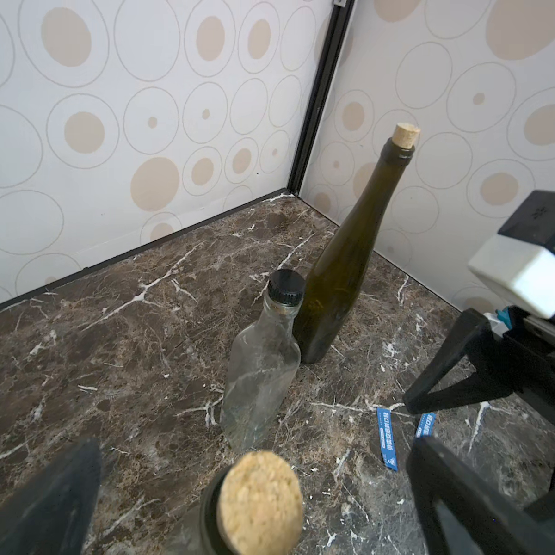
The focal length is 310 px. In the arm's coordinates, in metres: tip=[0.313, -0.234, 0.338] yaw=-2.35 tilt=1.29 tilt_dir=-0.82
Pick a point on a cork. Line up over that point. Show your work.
Cork: at (262, 500)
Going straight down, the gripper lands at: (253, 451)
Error right in the picture ≈ 0.001 m
Error up in the picture ≈ -0.013 m
Picture right, in the arm's axes = (cos(yaw), sin(yaw)) = (cos(-2.35), sin(-2.35)) = (-0.703, -0.711)
Picture up, in the arm's axes = (-sin(yaw), cos(yaw)) = (0.711, -0.703)
Move = error right * picture right + error up * picture up = 0.001 * (-0.703, -0.711) + (-0.013) * (0.711, -0.703) = (-0.010, 0.008) m
New position = tip + move = (0.313, -0.234) + (-0.010, 0.008) = (0.303, -0.226) m
Distance to move = sqrt((-0.010)^2 + 0.008^2) = 0.013 m
Already lined up (within 0.02 m)? 0.013 < 0.02, so yes
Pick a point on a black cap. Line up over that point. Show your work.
Black cap: at (286, 286)
Going straight down, the gripper lands at: (253, 451)
Error right in the picture ≈ 0.033 m
Error up in the picture ≈ 0.128 m
Picture right, in the arm's axes = (cos(yaw), sin(yaw)) = (cos(-2.35), sin(-2.35)) = (-0.703, -0.711)
Picture up, in the arm's axes = (-sin(yaw), cos(yaw)) = (0.711, -0.703)
Move = error right * picture right + error up * picture up = 0.033 * (-0.703, -0.711) + 0.128 * (0.711, -0.703) = (0.068, -0.113) m
New position = tip + move = (0.313, -0.234) + (0.068, -0.113) = (0.381, -0.347) m
Distance to move = sqrt(0.068^2 + (-0.113)^2) = 0.132 m
Already lined up (within 0.02 m)? 0.132 >= 0.02, so no
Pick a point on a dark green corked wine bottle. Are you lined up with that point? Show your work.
Dark green corked wine bottle: at (336, 276)
Going straight down, the gripper lands at: (253, 451)
Error right in the picture ≈ 0.126 m
Error up in the picture ≈ 0.248 m
Picture right, in the arm's axes = (cos(yaw), sin(yaw)) = (cos(-2.35), sin(-2.35)) = (-0.703, -0.711)
Picture up, in the arm's axes = (-sin(yaw), cos(yaw)) = (0.711, -0.703)
Move = error right * picture right + error up * picture up = 0.126 * (-0.703, -0.711) + 0.248 * (0.711, -0.703) = (0.088, -0.264) m
New position = tip + move = (0.313, -0.234) + (0.088, -0.264) = (0.401, -0.498) m
Distance to move = sqrt(0.088^2 + (-0.264)^2) = 0.278 m
Lined up (within 0.02 m)? 0.278 >= 0.02, so no
